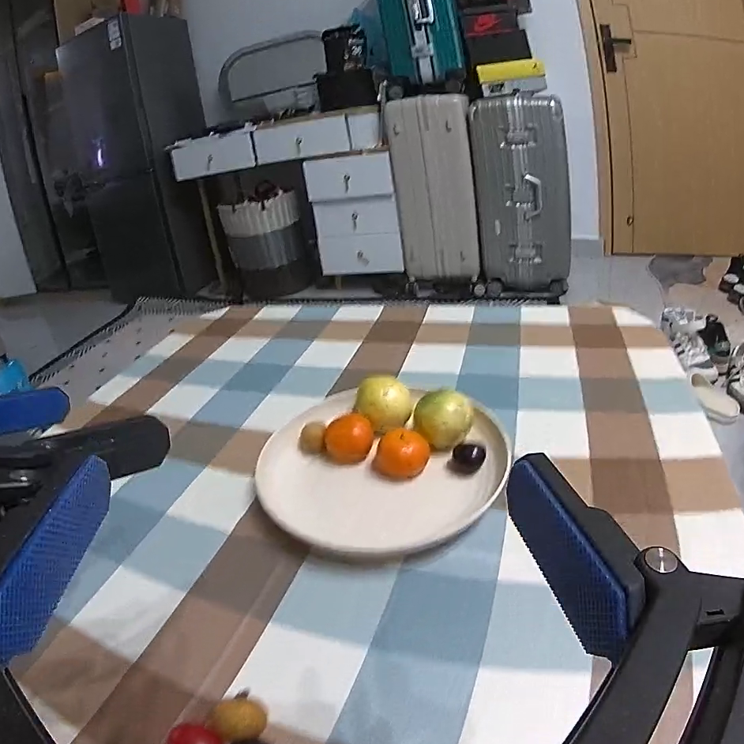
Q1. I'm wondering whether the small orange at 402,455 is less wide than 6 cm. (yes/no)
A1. Yes

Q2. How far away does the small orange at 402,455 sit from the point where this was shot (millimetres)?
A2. The camera is 356 mm from the small orange at 402,455.

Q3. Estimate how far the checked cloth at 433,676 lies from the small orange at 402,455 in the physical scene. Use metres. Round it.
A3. Roughly 0.17 m.

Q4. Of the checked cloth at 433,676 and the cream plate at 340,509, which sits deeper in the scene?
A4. Probably the cream plate.

